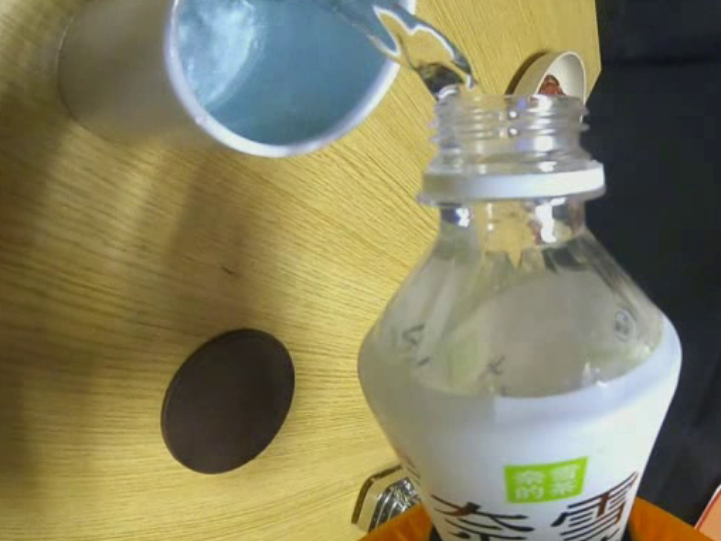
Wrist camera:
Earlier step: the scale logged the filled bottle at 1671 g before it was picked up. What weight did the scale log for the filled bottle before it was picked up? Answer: The scale logged 1671 g.
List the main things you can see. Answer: Bottle, white cup, dark round coaster, wooden table, small white dish
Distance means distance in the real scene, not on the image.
Estimate the distance that separates the spot at column 417, row 527 and the spot at column 373, row 477. Answer: about 35 cm
Determine the distance from the spot at column 694, row 453 to the spot at column 516, row 258. Answer: about 56 cm
Which of the white ceramic mug at pixel column 247, row 46 and the spot at column 262, row 527 is at the front, depth-wise? Answer: the white ceramic mug at pixel column 247, row 46
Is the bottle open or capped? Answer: The bottle is open, with no cap on it.
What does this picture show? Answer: Clear liquid is being poured from a plastic bottle with a white label into a white cup above a wooden table, with a dark round coaster nearby.
Checking: how far is the dark round coaster at pixel column 230, row 401 from the white ceramic mug at pixel column 247, row 46? Answer: about 20 cm
